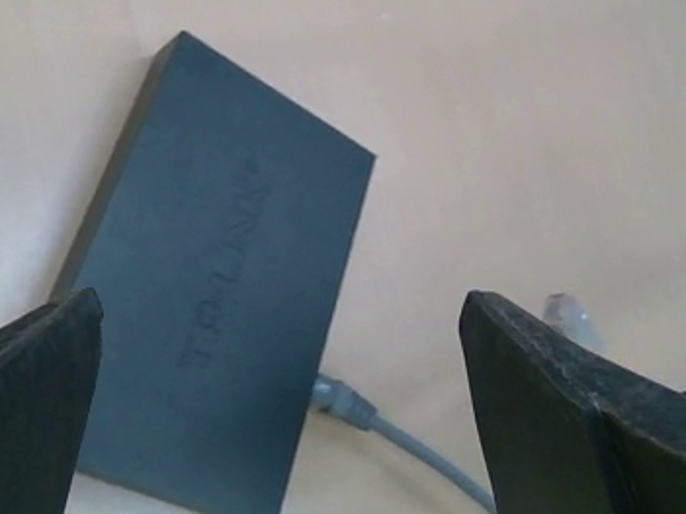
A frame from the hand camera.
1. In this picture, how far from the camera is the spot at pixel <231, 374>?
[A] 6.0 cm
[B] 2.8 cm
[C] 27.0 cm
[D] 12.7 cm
C
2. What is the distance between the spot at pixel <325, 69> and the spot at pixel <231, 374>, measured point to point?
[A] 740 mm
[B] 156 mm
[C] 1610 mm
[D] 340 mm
B
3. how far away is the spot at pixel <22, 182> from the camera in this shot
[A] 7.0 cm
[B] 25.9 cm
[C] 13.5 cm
B
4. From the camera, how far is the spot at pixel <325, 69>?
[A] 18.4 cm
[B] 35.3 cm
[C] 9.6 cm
B
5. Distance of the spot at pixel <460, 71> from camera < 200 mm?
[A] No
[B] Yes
A
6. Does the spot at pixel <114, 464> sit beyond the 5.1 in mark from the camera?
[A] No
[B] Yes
B
